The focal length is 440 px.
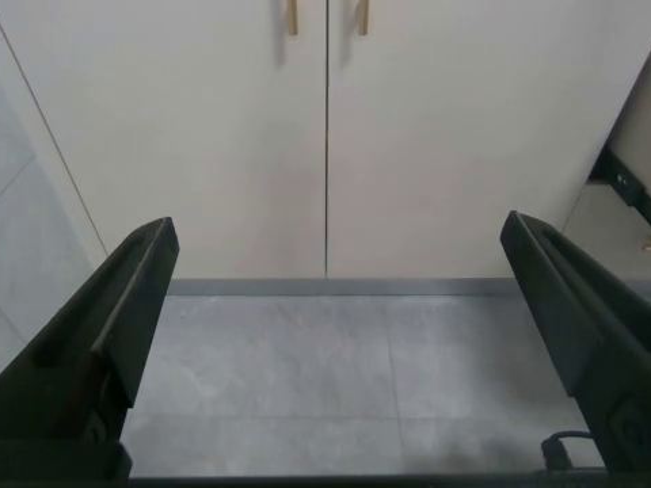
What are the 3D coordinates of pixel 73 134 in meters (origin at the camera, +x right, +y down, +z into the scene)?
(-0.358, -0.155, 0.612)

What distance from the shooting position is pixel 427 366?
83.6cm

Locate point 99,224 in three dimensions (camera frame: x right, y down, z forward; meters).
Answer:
(-0.383, -0.033, 0.730)

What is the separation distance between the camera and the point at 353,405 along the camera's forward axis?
0.777 metres

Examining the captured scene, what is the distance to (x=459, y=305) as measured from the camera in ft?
3.109

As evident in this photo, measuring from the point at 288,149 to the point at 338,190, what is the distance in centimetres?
10.7

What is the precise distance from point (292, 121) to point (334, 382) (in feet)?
1.551

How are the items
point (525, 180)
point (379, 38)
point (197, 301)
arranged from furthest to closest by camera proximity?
point (197, 301)
point (525, 180)
point (379, 38)

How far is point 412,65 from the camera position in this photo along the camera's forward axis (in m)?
0.559

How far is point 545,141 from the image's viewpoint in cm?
64.3

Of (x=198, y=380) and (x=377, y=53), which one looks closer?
(x=377, y=53)

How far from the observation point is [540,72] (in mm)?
570

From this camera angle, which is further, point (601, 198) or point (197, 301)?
point (197, 301)

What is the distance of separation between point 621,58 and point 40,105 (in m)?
0.754

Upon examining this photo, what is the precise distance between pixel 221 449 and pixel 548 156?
68.3cm

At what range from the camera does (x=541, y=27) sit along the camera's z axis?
0.532 meters

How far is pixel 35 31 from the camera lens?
0.514m
